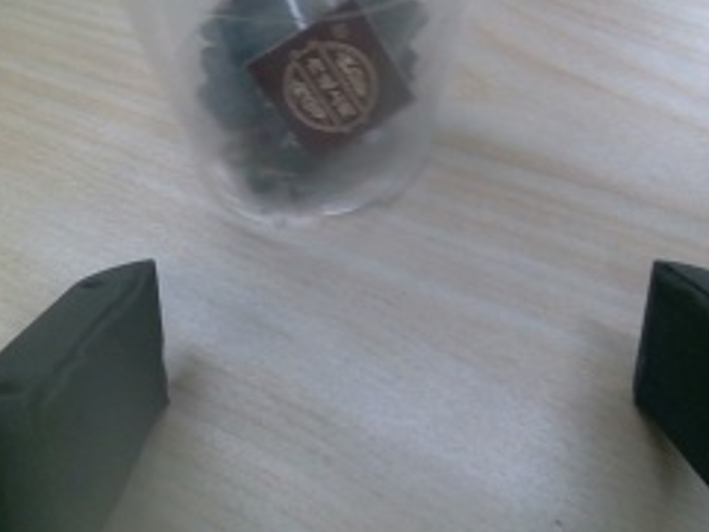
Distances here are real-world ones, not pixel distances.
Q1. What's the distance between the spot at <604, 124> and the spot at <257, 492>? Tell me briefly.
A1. Close to 3.9 inches.

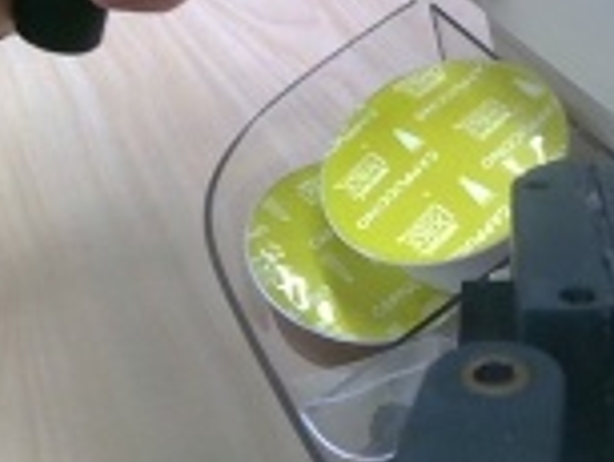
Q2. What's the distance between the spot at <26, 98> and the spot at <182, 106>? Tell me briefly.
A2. Close to 3.3 inches.

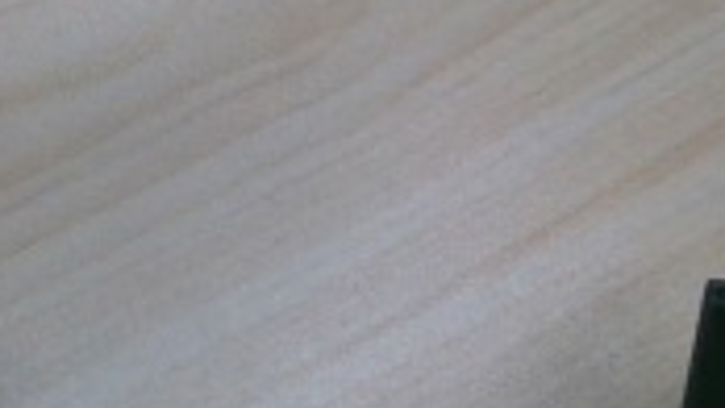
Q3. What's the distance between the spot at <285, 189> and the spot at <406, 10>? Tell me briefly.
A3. Close to 1.4 inches.

